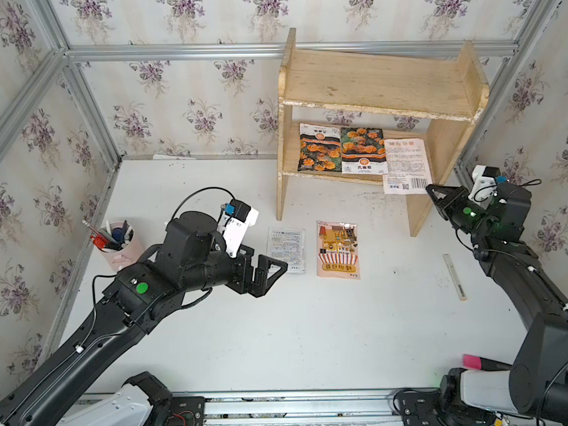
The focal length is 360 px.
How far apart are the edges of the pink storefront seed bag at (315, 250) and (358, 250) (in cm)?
11.8
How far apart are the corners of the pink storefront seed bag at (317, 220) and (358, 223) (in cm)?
11.9
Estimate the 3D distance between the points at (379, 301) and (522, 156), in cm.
56.7
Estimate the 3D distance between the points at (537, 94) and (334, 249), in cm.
66.6
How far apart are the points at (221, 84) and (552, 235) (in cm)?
96.2
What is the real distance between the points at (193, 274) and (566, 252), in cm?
87.6
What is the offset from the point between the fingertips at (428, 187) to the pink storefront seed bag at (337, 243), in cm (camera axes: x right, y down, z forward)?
-18.8, 15.6, 15.7
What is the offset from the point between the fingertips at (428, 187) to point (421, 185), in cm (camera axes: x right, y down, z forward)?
-1.2, -0.5, 1.1
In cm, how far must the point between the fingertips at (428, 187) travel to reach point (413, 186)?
3.2
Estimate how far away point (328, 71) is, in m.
0.807
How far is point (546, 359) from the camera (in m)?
0.430
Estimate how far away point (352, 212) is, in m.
1.097
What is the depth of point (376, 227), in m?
1.061
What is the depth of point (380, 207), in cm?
110.1
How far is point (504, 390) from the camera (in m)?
0.522
